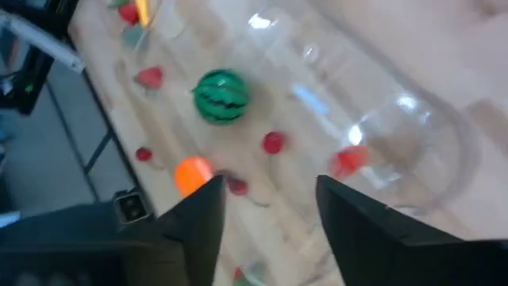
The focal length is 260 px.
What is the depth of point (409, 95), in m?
0.223
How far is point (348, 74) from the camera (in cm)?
24.9
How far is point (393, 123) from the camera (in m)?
0.230
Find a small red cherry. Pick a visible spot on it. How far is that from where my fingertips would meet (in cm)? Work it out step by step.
Where the fingertips would meet: pixel (278, 186), depth ≈ 10.9 cm
Small red cherry: pixel (272, 141), depth ≈ 28.0 cm
Forward = object depth − fingertip depth = 28.0 − 10.9 = 17.1 cm
Right of the fingertips ≈ 1.0 cm
Down from the fingertips ≈ -1.9 cm
Straight-line distance = √(forward² + right² + down²) = √(17.1² + 1.0² + (-1.9)²) = 17.2 cm
